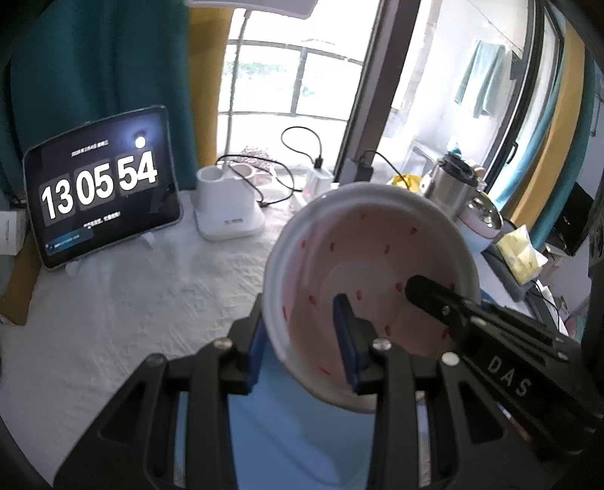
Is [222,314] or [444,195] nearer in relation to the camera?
[222,314]

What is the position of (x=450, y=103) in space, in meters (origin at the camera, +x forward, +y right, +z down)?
(1.802, 1.648, -1.542)

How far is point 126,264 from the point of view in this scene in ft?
0.81

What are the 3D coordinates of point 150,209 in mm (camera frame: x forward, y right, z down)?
(275, -212, -47)

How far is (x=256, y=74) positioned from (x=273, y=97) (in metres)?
0.26

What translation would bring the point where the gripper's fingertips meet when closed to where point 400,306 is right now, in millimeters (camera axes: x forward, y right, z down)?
(9, 66, 7)

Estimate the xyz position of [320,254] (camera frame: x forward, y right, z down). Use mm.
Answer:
(140, 12, 7)

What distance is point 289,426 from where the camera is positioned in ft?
0.53

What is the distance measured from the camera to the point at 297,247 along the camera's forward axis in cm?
12.0

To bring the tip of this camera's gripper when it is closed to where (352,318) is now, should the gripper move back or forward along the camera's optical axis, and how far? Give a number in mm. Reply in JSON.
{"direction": "back", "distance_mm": 35}

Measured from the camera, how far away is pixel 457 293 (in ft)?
0.37

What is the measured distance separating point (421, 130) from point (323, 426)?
8.795 feet

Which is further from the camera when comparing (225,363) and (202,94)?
(202,94)

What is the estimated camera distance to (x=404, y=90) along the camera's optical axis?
5.533ft

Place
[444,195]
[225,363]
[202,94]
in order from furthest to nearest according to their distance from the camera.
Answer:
1. [444,195]
2. [202,94]
3. [225,363]

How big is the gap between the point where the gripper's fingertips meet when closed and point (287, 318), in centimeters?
2.3

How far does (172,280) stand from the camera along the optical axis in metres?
0.25

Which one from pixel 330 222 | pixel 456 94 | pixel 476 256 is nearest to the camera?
pixel 330 222

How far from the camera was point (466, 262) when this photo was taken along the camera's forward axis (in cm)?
11.0

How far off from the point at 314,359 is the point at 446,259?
0.10 metres

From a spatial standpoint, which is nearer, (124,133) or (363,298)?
(363,298)

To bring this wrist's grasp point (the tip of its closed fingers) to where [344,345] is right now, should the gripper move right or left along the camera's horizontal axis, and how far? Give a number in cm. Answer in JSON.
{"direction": "right", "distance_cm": 1.8}

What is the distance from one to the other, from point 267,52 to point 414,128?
1641 mm

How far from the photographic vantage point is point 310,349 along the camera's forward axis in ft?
0.37

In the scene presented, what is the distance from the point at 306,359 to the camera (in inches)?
3.96

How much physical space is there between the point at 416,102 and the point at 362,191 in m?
2.44

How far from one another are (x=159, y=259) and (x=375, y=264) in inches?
10.37
